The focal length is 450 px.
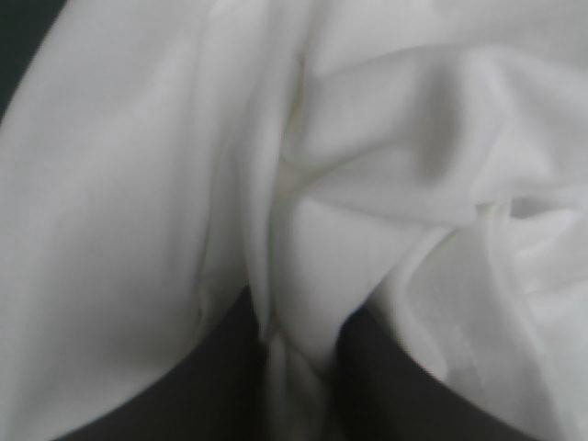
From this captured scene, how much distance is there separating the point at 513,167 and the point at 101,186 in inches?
3.83

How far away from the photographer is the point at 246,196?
0.10 m

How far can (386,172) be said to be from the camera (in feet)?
0.29

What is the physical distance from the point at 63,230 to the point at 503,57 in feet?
0.36

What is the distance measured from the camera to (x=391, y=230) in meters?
0.09

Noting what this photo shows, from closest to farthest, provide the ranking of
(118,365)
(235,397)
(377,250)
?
1. (235,397)
2. (377,250)
3. (118,365)

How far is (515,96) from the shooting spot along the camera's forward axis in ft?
0.29

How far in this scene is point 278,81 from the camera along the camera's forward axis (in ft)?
0.33

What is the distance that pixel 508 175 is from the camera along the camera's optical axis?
0.09 m

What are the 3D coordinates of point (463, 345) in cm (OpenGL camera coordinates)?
(4.1, -3.5, -10.9)

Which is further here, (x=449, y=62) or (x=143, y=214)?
(x=143, y=214)

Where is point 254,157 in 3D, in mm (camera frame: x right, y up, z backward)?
(-8, 9, -99)

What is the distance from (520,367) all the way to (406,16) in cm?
8.6

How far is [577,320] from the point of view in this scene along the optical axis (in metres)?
0.12

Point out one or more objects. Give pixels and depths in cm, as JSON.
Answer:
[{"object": "T-shirt", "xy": [137, 184], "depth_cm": 11.8}]

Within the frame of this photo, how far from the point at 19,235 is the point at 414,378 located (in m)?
0.10

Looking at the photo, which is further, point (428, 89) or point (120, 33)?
point (120, 33)

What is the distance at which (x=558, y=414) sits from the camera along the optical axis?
0.350 ft
